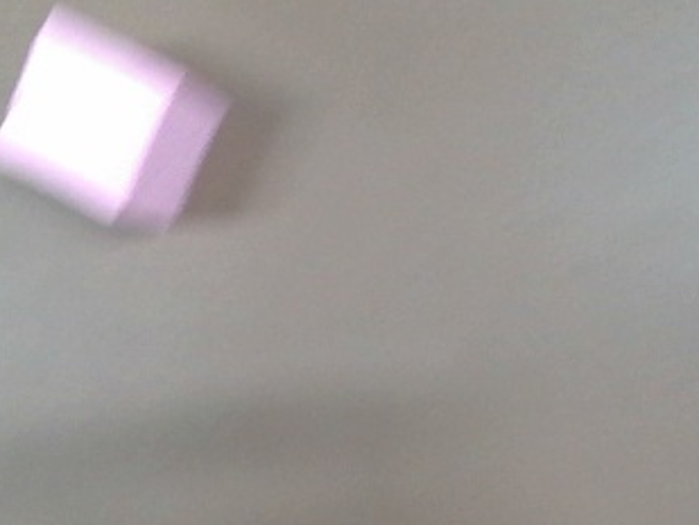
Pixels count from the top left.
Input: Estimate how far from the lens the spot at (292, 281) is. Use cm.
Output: roughly 43 cm
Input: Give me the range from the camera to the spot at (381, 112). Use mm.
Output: roughly 428 mm
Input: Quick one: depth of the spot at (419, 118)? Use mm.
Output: roughly 424 mm
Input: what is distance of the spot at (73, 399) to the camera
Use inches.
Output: roughly 18 in
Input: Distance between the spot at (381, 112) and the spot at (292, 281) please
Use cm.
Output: roughly 9 cm
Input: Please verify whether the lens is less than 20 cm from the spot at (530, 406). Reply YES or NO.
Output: NO
